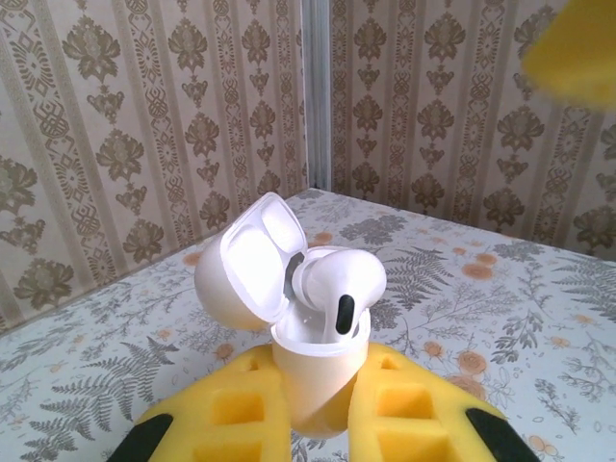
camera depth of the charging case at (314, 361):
7.1 centimetres
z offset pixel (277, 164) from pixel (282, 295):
70.0 centimetres
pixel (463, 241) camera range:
59.6 centimetres
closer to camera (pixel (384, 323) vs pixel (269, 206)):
Pixel (269, 206)
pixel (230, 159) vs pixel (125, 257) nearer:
Pixel (125, 257)
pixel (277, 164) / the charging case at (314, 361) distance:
73.7 centimetres
